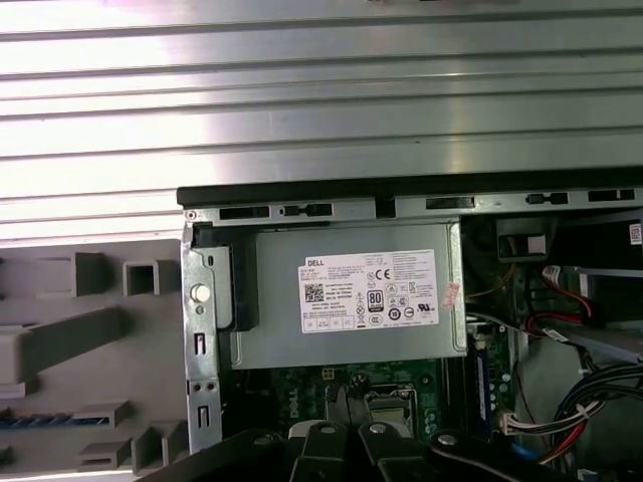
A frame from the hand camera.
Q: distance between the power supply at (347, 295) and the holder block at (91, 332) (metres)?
0.229 metres

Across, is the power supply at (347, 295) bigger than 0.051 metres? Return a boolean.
True

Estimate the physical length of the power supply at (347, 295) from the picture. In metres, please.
0.111 metres

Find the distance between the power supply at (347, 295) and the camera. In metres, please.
0.224 metres

